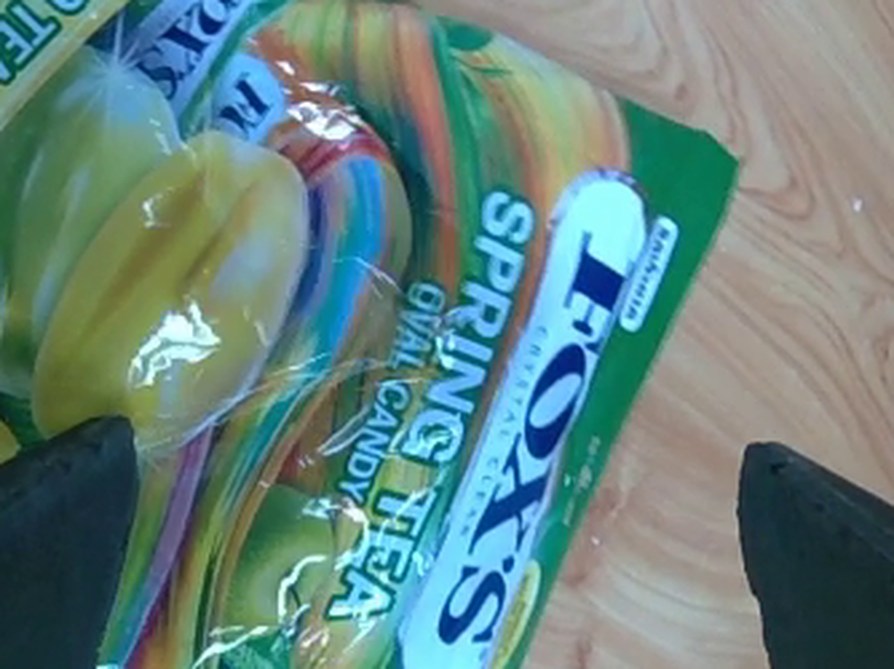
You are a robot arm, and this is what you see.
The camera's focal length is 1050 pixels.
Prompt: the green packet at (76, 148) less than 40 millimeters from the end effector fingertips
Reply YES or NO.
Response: NO.

